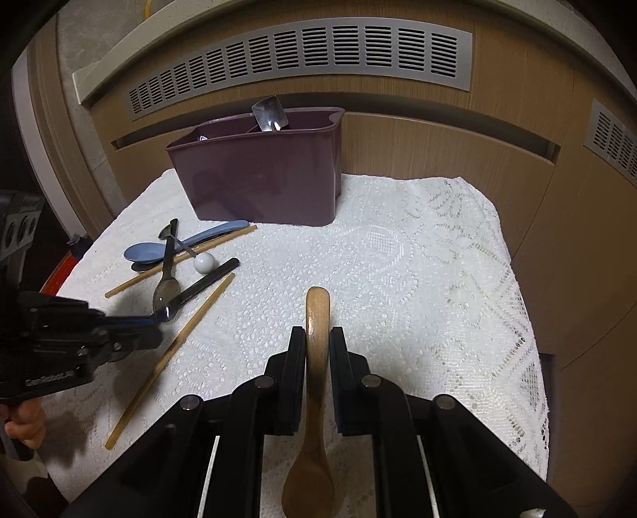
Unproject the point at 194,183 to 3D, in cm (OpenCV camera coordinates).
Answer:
(-14.0, -9.7, 23.8)

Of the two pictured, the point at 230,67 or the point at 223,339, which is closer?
the point at 223,339

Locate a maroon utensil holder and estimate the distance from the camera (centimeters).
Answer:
(263, 175), 21.6 centimeters

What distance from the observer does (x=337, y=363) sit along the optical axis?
0.093m

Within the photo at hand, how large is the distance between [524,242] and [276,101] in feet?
1.358

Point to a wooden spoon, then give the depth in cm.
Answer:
[317, 311], 12.6 cm

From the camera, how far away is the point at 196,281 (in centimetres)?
21.7

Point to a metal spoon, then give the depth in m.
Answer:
(271, 114), 0.219 m

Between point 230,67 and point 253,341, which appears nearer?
point 253,341

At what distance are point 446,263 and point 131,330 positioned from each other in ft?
0.851

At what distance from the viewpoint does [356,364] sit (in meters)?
0.093

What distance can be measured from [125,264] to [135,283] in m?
0.054

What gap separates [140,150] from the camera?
39.0 centimetres

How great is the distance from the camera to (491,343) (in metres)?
0.141

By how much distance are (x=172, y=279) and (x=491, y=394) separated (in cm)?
28.6

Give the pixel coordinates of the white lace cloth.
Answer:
(418, 279)

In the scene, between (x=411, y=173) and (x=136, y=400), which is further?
(x=411, y=173)

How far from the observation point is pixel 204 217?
0.912 feet

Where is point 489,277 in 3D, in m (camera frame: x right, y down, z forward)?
(0.149, 0.006, 0.177)

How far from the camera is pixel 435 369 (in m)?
0.142

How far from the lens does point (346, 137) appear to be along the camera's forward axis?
28.9cm
